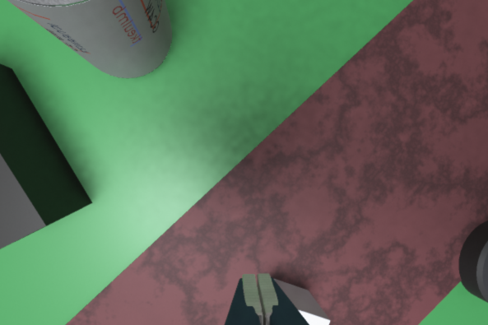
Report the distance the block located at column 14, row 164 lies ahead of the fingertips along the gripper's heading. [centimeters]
3.5cm
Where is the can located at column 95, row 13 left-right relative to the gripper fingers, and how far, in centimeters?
7.2cm to the left
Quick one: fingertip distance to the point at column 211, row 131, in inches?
5.4in
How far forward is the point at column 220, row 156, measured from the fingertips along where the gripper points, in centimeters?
10.5cm
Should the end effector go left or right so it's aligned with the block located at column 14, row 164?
left
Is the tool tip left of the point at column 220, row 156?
no
